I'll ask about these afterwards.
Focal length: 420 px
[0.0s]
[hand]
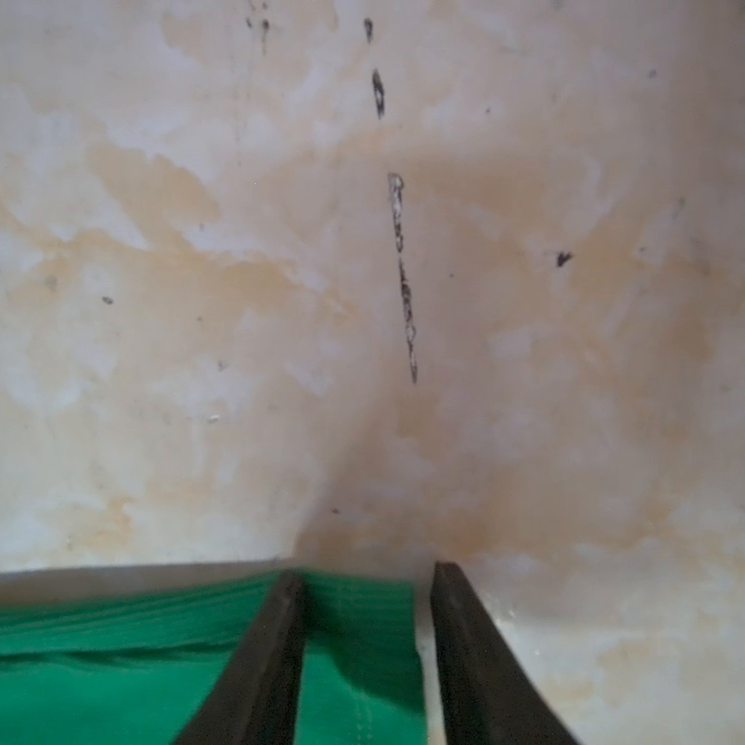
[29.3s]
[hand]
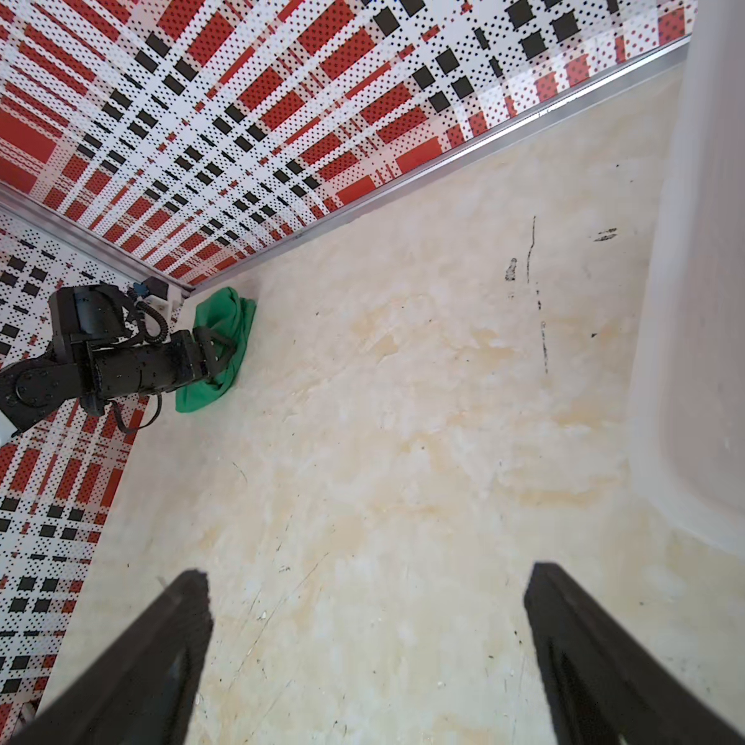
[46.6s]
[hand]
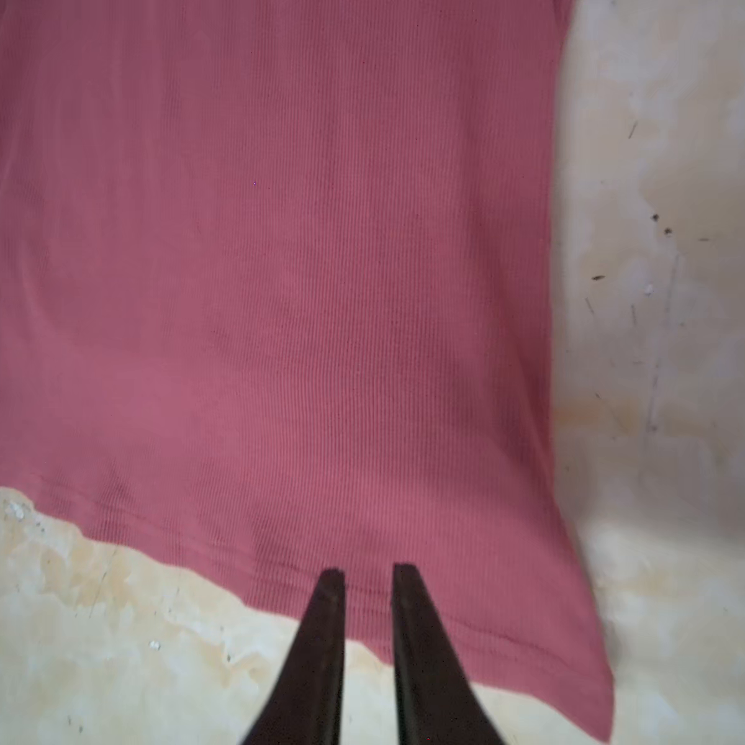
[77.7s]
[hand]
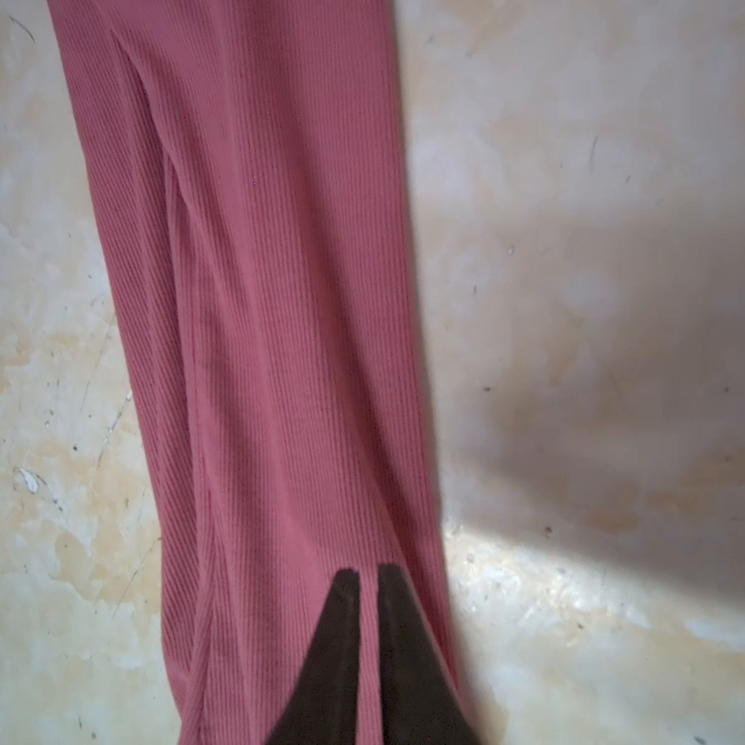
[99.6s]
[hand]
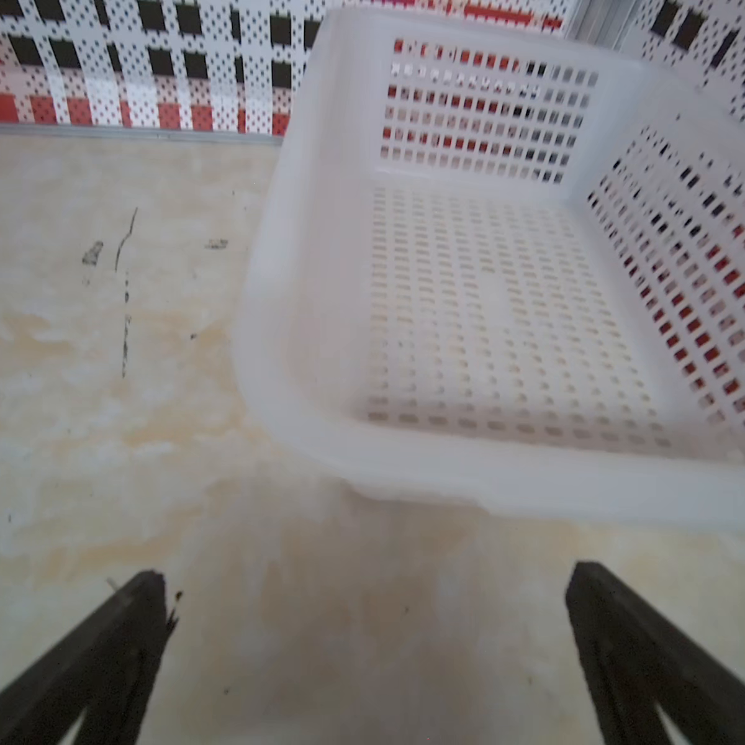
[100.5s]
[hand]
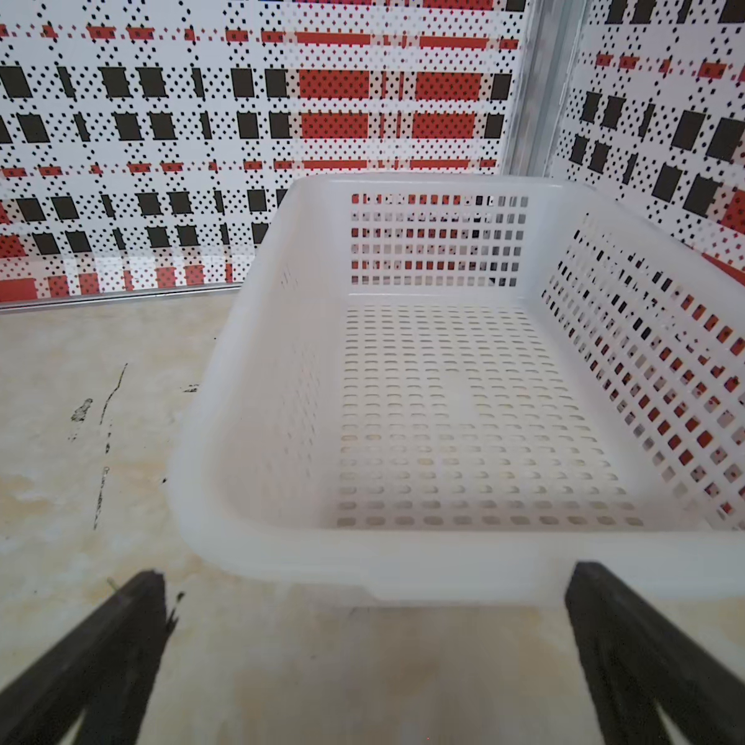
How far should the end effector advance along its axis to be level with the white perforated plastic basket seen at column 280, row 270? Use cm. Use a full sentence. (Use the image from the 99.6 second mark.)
The forward offset of the white perforated plastic basket seen at column 280, row 270 from the gripper's fingertips along the gripper's axis is 6.4 cm.

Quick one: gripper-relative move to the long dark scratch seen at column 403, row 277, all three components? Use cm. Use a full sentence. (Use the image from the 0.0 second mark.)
Using the gripper's own axes, the move from the fingertips to the long dark scratch seen at column 403, row 277 is 0.9 cm to the right, 6.2 cm up and 2.8 cm forward.

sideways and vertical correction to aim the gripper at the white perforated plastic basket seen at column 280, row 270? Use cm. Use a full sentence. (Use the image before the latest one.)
Pointing the fingers straight at the white perforated plastic basket seen at column 280, row 270 calls for a shift of 2.5 cm to the left and 5.4 cm up.

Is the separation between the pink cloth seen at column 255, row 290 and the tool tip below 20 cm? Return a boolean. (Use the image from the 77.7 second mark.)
true

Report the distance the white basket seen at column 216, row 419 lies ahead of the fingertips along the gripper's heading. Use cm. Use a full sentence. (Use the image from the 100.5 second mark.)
The approach-axis offset between the TCP and the white basket seen at column 216, row 419 is 6.2 cm.

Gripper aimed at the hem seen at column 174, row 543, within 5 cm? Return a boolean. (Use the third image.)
false

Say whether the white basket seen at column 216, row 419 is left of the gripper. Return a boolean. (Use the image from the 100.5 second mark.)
true

